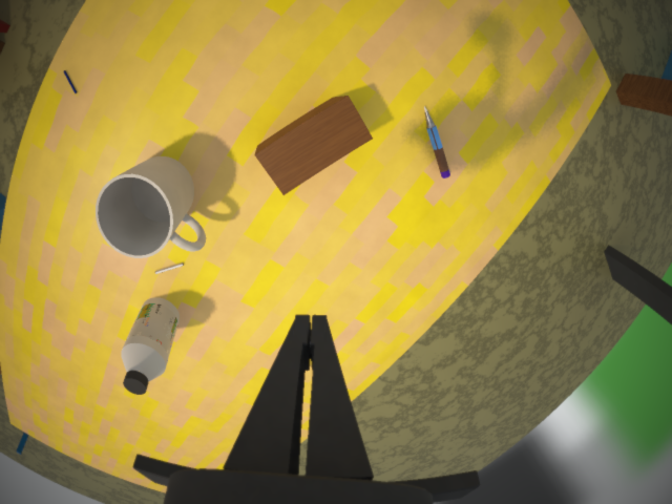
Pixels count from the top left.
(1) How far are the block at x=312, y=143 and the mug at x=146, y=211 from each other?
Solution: 229 mm
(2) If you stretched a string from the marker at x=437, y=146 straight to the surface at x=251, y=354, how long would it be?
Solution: 416 mm
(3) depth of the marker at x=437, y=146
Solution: 376 mm
